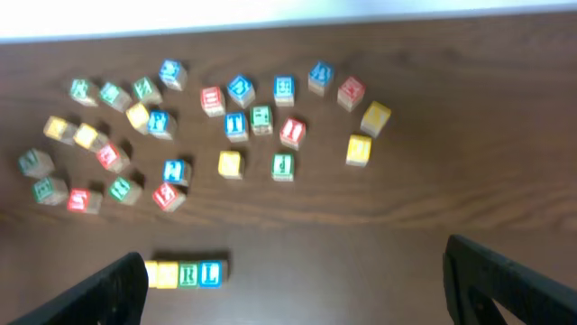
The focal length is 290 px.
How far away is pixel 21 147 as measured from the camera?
1.676 ft

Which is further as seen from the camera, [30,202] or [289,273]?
[30,202]

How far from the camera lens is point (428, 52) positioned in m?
0.478

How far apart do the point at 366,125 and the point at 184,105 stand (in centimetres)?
30.3

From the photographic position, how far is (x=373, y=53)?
0.487m

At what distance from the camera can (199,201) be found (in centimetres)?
45.1

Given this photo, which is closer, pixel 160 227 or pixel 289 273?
pixel 289 273

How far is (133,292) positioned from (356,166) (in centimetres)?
38.6

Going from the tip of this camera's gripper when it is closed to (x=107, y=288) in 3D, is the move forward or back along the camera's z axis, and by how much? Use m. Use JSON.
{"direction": "back", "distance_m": 0.019}

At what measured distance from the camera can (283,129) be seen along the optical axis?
43.6 centimetres

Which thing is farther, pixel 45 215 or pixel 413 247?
pixel 45 215

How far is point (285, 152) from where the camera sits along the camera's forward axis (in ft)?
1.501

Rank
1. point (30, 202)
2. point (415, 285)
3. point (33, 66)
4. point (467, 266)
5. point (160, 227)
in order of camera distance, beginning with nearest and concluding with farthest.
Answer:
point (467, 266)
point (415, 285)
point (160, 227)
point (30, 202)
point (33, 66)

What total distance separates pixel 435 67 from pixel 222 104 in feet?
1.143

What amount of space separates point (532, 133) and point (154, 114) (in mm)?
576

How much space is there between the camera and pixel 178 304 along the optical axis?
0.415m

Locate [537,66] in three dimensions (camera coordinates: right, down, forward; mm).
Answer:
(395, -148, 453)

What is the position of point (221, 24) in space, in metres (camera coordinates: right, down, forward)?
(-0.118, -0.249, 0.533)

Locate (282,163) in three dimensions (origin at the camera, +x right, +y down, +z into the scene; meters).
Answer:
(-0.004, 0.004, 0.421)

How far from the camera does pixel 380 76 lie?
476 mm

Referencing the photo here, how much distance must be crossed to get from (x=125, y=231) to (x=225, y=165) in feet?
0.628

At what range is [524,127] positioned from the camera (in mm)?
430

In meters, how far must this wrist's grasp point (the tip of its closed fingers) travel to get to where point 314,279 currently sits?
0.338

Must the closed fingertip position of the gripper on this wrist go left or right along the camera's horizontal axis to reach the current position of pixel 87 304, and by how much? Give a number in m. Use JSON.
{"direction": "left", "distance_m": 0.047}

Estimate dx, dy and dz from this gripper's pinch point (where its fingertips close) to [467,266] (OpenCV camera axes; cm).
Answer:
(5.1, -0.5, -1.3)

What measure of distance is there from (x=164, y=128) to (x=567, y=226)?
589mm

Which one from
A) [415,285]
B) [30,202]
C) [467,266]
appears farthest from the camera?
[30,202]
